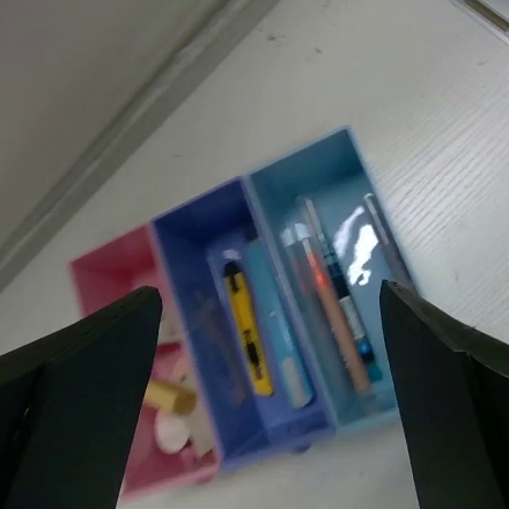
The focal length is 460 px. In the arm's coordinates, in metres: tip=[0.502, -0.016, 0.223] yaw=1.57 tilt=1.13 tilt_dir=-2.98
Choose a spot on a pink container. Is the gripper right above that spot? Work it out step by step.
Pink container: at (123, 265)
Spot straight below the gripper: (366, 318)
Gap right in the picture ~ -0.184 m
Gap up in the picture ~ 0.044 m
Picture right, in the arm's axes = (cos(yaw), sin(yaw)) = (cos(1.57), sin(1.57)) = (0.001, 1.000)
Picture up, in the arm's axes = (-sin(yaw), cos(yaw)) = (-1.000, 0.001)
Move = gap right * picture right + gap up * picture up = -0.184 * (0.001, 1.000) + 0.044 * (-1.000, 0.001) = (-0.044, -0.184) m
New position = tip + move = (0.502, -0.016) + (-0.044, -0.184) = (0.458, -0.200) m
Distance to move = sqrt((-0.044)**2 + (-0.184)**2) = 0.189 m
Lined up (within 0.02 m)? 0.189 >= 0.02, so no
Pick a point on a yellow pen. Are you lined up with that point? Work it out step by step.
Yellow pen: at (238, 289)
Spot straight below the gripper: (366, 318)
Gap right in the picture ~ -0.095 m
Gap up in the picture ~ 0.024 m
Picture right, in the arm's axes = (cos(yaw), sin(yaw)) = (cos(1.57), sin(1.57)) = (0.001, 1.000)
Picture up, in the arm's axes = (-sin(yaw), cos(yaw)) = (-1.000, 0.001)
Move = gap right * picture right + gap up * picture up = -0.095 * (0.001, 1.000) + 0.024 * (-1.000, 0.001) = (-0.024, -0.095) m
New position = tip + move = (0.502, -0.016) + (-0.024, -0.095) = (0.478, -0.111) m
Distance to move = sqrt((-0.024)**2 + (-0.095)**2) = 0.098 m
Lined up (within 0.02 m)? 0.098 >= 0.02, so no
